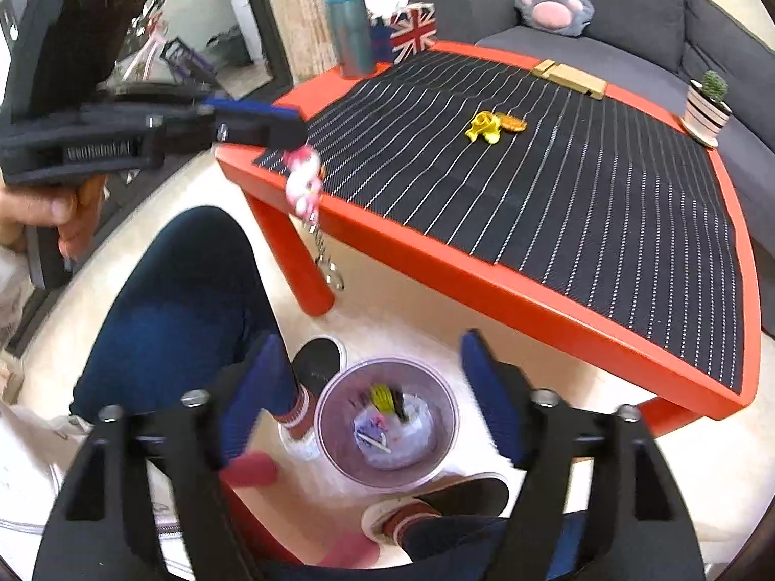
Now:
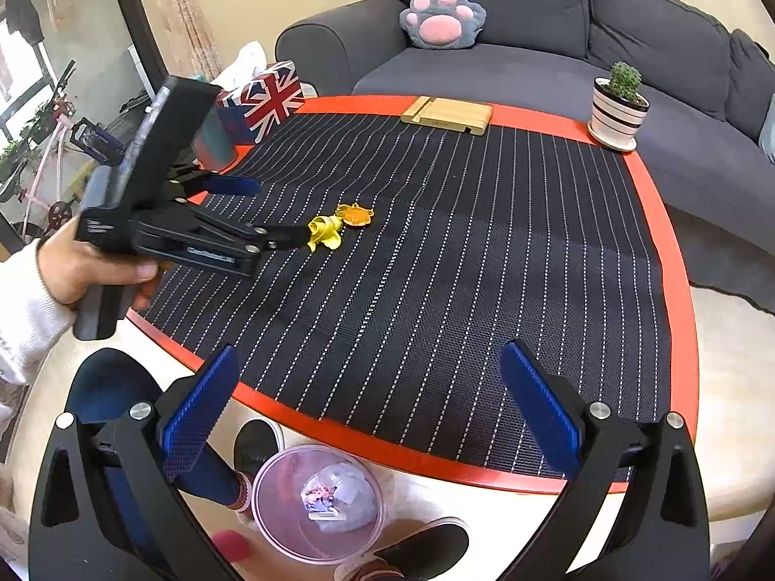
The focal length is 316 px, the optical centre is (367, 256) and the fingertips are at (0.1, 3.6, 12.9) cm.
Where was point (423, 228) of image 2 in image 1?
[565, 146]
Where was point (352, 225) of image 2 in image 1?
[508, 128]
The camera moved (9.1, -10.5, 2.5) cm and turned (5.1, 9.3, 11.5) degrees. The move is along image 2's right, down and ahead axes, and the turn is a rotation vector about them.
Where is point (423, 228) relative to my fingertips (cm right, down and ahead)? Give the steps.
Match in image 1: (565, 146)
Lens distortion: too large to triangulate
Depth by eye ≈ 30.6 cm
Right of the camera = (x − centre x) × depth / focal length = (423 − 367) × 30.6 / 316 = 5.4 cm
Down from the camera = (y − centre y) × depth / focal length = (228 − 256) × 30.6 / 316 = -2.7 cm
Offset = (right, down, depth) − fingertips = (5.4, -2.7, 30.6) − (0.1, 3.6, 12.9) = (5.3, -6.3, 17.7) cm
Between the fingers? no
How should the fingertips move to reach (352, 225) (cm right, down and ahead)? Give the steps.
Match in image 1: (508, 128)
Lens distortion: too large to triangulate
Depth by eye ≈ 31.2 cm
Right of the camera = (x − centre x) × depth / focal length = (352 − 367) × 31.2 / 316 = -1.5 cm
Down from the camera = (y − centre y) × depth / focal length = (225 − 256) × 31.2 / 316 = -3.1 cm
Offset = (right, down, depth) − fingertips = (-1.5, -3.1, 31.2) − (0.1, 3.6, 12.9) = (-1.6, -6.7, 18.3) cm
Between the fingers? no
